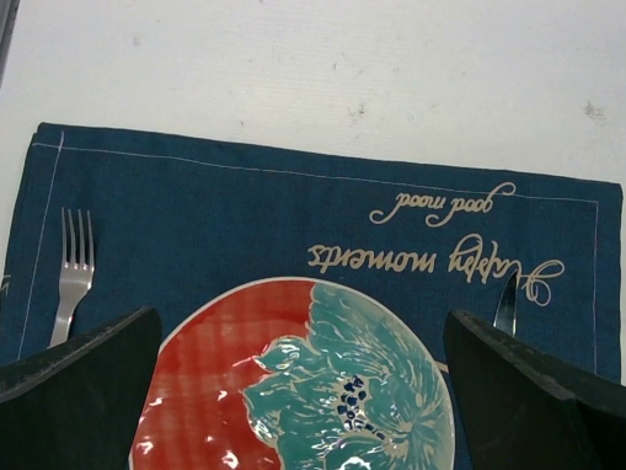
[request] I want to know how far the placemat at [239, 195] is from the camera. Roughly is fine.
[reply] Looks like 37cm.
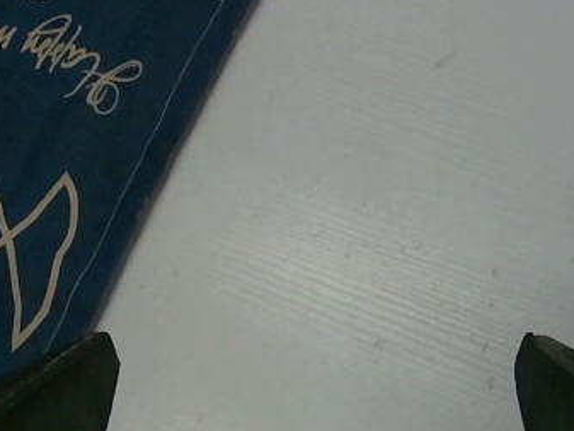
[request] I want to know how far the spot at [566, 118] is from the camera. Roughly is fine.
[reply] Looks like 31cm.
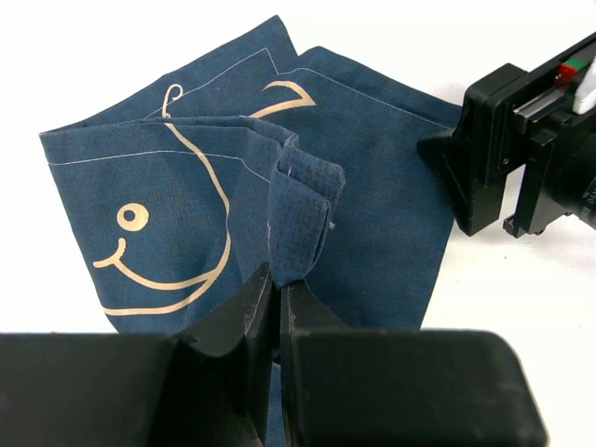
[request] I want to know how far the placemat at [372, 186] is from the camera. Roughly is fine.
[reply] Looks like 26cm.
